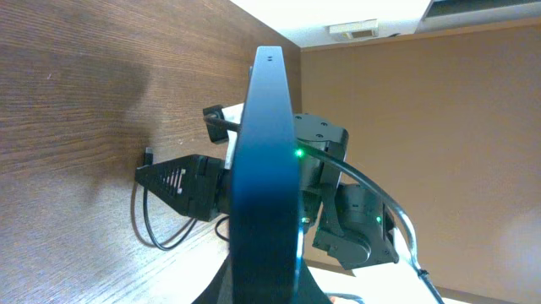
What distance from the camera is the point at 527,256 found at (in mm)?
791

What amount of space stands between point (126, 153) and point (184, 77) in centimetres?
15.1

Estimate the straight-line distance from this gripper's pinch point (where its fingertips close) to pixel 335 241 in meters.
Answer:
0.197

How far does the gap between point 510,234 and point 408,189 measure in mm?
297

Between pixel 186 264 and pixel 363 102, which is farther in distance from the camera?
pixel 363 102

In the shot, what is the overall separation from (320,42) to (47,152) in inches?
33.76

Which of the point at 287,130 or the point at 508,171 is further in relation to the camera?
the point at 508,171

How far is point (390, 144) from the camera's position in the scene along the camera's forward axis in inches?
35.76

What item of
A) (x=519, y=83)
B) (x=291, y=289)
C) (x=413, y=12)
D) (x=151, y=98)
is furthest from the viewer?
(x=519, y=83)

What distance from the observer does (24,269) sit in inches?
8.94

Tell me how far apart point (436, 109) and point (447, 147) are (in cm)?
12.2

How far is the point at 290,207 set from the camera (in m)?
0.058

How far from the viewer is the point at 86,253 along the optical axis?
0.274 metres

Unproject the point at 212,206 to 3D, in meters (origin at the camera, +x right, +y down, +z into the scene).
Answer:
(-0.059, 0.054, 0.277)

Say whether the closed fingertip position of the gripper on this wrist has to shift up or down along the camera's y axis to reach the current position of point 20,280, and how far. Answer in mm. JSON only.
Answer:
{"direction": "down", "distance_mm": 72}

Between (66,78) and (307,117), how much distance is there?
0.768 feet

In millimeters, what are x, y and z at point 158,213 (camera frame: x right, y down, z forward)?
(-150, 81, 365)

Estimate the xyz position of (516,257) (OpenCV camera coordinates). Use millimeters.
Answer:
(724, 308, 801)

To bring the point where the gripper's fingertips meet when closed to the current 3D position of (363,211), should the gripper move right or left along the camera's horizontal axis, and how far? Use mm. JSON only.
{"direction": "right", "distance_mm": 96}

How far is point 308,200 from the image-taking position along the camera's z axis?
29.3cm

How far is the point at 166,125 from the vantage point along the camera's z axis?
0.375 metres

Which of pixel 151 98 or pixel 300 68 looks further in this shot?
pixel 300 68

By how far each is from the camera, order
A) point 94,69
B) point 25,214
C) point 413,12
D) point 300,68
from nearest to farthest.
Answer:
point 25,214 < point 94,69 < point 413,12 < point 300,68

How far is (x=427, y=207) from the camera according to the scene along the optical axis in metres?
0.884

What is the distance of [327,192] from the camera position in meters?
0.274

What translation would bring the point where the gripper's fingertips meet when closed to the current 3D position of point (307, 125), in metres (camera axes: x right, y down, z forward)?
(0.037, -0.061, 0.179)

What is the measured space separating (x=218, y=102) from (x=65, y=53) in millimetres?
261
